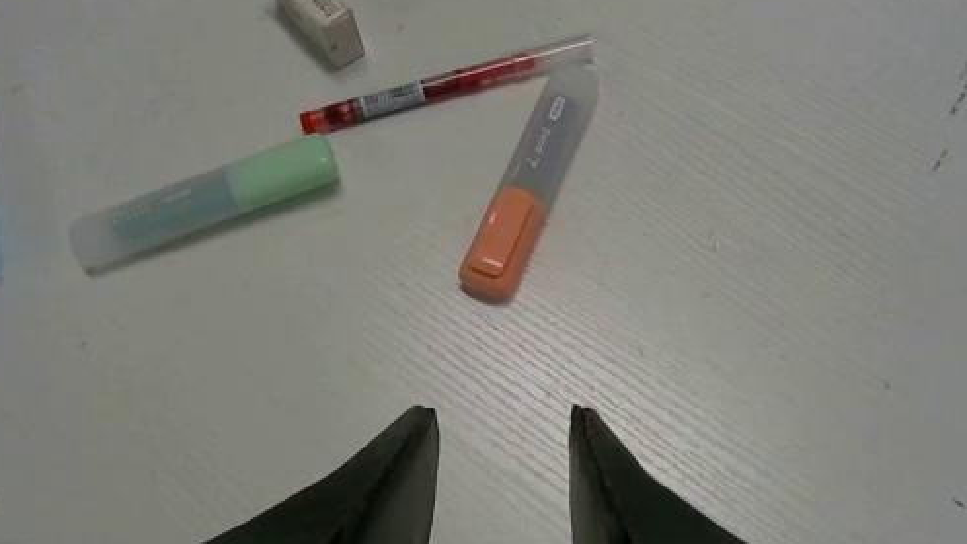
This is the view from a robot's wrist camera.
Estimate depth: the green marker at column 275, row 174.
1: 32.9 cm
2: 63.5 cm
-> 1
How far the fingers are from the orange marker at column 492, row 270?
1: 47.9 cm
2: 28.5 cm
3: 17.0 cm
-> 3
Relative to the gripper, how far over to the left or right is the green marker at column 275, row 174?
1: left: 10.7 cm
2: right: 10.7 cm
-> 1
